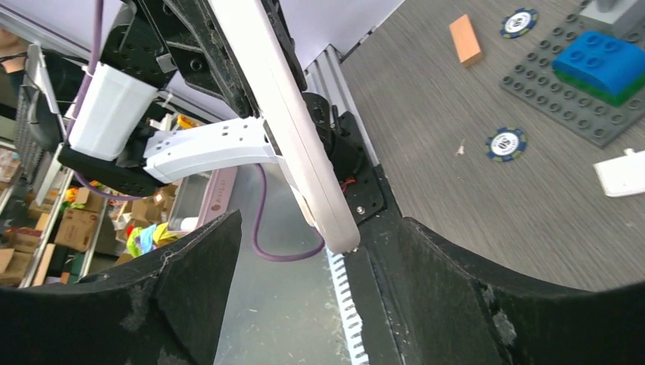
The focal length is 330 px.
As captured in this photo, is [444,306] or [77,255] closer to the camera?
[444,306]

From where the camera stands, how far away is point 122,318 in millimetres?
62

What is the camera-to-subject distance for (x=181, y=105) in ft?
2.268

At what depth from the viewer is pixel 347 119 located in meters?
0.543

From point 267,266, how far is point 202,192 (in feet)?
1.240

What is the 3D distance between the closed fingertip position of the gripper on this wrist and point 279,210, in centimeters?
46.1

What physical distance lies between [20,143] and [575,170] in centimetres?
98.9

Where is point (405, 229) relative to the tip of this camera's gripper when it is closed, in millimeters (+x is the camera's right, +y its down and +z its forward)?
(36, 2, -16)

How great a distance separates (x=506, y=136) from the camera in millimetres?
349

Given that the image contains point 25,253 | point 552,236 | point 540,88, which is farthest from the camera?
point 25,253

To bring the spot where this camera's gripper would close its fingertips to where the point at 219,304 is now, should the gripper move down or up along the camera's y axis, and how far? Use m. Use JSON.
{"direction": "down", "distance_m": 0.028}

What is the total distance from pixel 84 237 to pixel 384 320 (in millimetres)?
3763

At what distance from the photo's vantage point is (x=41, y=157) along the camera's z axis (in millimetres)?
633

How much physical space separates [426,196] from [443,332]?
31.7 cm

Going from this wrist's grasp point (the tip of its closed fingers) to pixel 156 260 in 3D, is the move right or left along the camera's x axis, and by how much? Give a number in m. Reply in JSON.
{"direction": "left", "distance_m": 0.042}

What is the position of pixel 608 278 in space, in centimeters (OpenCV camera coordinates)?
(22.2, 7.4, 25.5)

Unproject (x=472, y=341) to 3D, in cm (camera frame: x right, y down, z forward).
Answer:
(3.4, 3.6, 7.4)

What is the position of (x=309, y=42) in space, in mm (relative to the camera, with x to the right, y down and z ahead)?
(-30, -290, 677)

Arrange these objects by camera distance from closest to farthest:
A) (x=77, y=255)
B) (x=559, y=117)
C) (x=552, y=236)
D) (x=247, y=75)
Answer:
(x=247, y=75) → (x=552, y=236) → (x=559, y=117) → (x=77, y=255)

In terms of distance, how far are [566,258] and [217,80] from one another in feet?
1.005

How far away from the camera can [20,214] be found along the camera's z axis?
3.002 m

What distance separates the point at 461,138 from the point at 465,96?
5.9 centimetres

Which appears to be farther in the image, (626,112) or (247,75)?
(626,112)

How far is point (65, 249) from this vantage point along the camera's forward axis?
3.066 m

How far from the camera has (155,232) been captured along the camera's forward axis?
101.67 inches

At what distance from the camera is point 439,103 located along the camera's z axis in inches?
16.95
